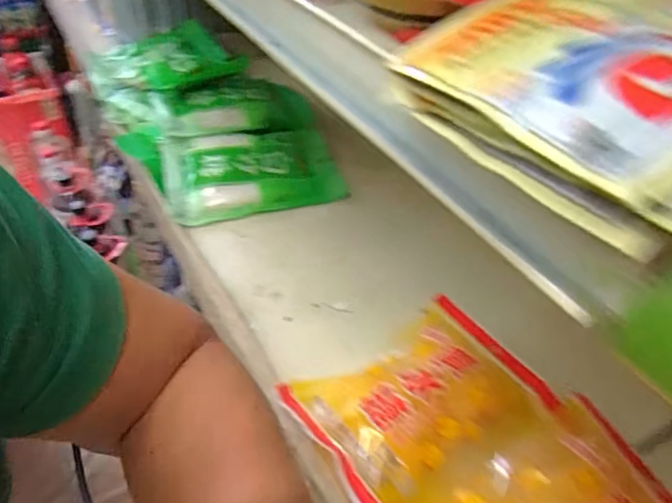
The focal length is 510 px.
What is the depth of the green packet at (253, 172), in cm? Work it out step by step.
Endpoints: (162, 182), (340, 171)
Physical size: about 24.3 cm
Size in pixels = sqrt((340 - 162)^2 + (182 - 171)^2) = 178 px
Depth = focal length * physical size / size in pixels = 510 * 24.3 / 178 = 69.6 cm
